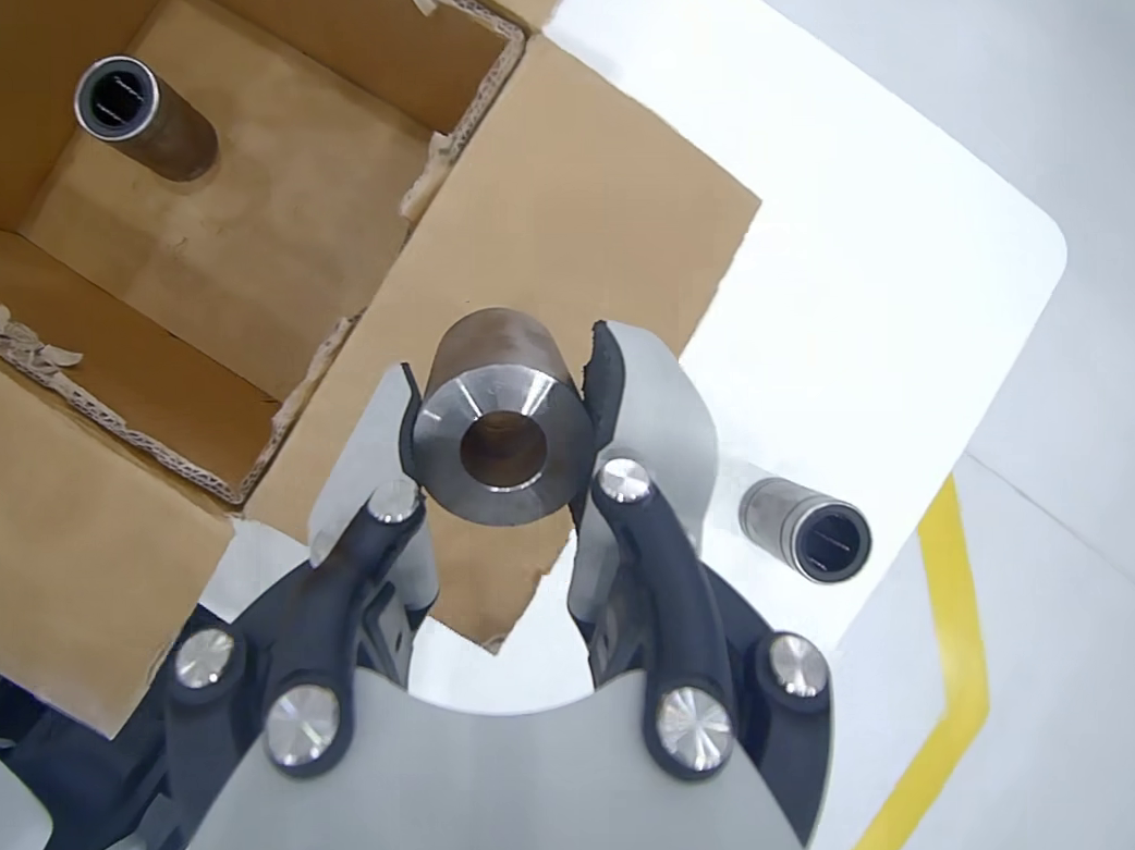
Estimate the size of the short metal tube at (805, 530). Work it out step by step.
Physical size ≈ 8.2 cm
Endpoints: (743, 499), (866, 560)
Size in the image = √((866 - 743)² + (560 - 499)²) = 137 px
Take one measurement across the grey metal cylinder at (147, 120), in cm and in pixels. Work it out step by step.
Physical size ≈ 4.8 cm
Endpoints: (127, 155), (168, 85)
Size in the image = √((168 - 127)² + (155 - 85)²) = 81 px
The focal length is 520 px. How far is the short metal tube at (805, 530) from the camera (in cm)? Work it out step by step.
Depth = focal length × physical size / size in the image = 520 × 8.2 / 137 = 31.1 cm
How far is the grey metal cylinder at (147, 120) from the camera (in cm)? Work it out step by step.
Depth = focal length × physical size / size in the image = 520 × 4.8 / 81 = 30.8 cm
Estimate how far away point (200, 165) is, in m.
0.349
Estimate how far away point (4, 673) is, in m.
0.208
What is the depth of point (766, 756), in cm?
6.1
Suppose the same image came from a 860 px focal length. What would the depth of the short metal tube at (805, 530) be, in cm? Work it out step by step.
Depth = focal length × physical size / size in the image = 860 × 8.2 / 137 = 51.5 cm
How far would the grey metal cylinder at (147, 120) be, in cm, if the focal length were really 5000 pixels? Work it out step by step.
Depth = focal length × physical size / size in the image = 5000 × 4.8 / 81 = 296.3 cm
